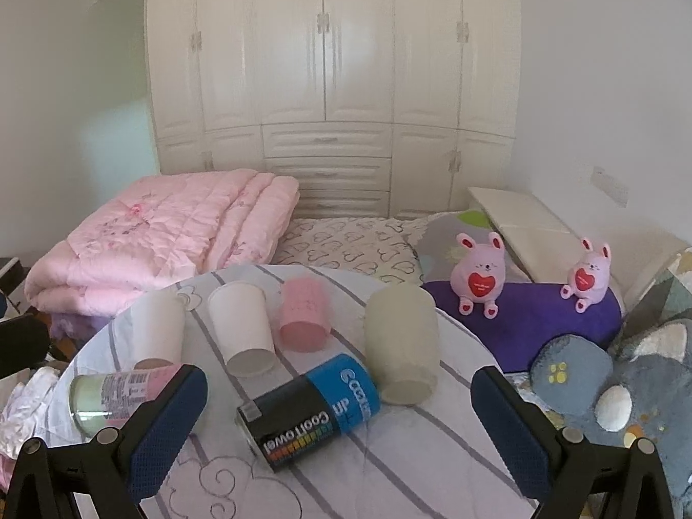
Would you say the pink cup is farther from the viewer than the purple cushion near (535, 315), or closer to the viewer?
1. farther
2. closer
2
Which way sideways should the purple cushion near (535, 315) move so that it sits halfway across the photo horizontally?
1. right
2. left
2
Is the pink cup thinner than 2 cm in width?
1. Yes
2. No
2
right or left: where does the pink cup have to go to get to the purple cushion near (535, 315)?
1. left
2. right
2
